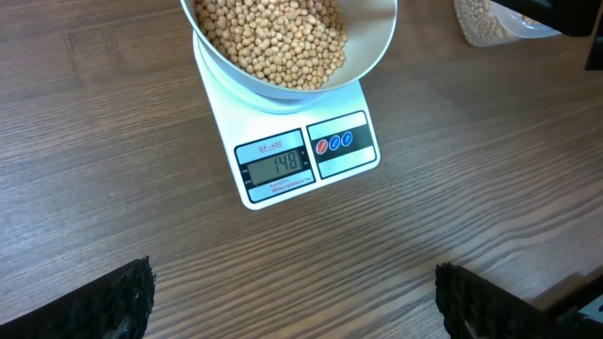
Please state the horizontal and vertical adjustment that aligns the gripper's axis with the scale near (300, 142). Left: 3mm; down: 35mm
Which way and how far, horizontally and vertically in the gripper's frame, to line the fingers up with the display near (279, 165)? Left: 22mm; down: 52mm
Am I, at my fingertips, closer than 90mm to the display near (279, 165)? No
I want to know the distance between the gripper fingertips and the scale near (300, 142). Approximately 211mm
